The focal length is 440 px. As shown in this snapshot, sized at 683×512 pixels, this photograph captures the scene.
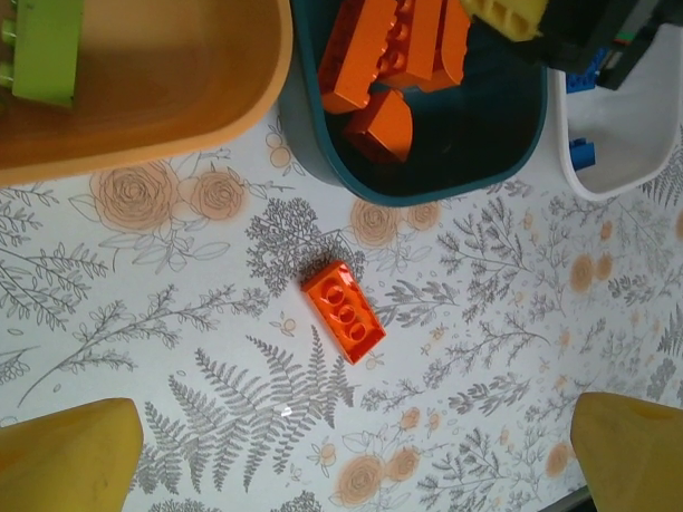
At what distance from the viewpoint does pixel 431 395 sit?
1.135ft

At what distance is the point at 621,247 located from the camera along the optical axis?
0.461m

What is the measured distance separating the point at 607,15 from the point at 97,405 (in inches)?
7.86

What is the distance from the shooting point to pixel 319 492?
303mm

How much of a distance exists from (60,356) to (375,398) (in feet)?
0.658

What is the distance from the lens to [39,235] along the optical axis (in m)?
0.200

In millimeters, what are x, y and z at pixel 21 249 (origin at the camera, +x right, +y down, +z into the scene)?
(-145, -3, 198)

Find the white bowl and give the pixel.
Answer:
(634, 144)

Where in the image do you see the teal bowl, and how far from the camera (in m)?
(455, 167), 0.273 m

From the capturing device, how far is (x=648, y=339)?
1.731ft

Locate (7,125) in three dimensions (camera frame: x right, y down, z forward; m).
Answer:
(-0.142, -0.055, 0.185)

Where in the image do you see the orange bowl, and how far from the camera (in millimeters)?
(153, 110), 213 millimeters

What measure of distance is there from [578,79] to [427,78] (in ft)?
0.556

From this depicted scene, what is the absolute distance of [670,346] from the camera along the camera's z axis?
561 mm

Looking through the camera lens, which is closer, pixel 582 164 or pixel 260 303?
pixel 260 303

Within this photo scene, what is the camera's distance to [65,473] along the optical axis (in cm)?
7.1

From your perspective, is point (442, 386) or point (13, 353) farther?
point (442, 386)

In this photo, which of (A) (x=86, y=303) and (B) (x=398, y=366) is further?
(B) (x=398, y=366)

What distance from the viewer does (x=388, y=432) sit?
328mm

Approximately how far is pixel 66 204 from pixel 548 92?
11.18 inches
